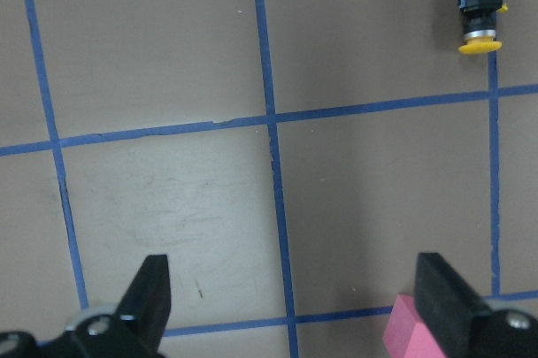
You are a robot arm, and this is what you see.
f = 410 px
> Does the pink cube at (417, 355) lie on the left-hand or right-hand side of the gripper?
Right
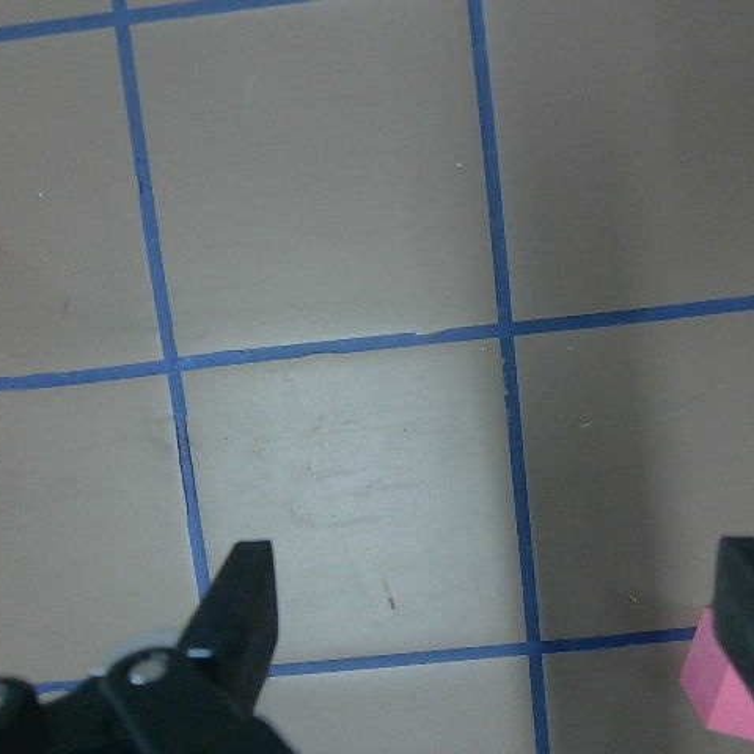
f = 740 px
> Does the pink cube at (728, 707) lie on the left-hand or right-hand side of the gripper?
Right
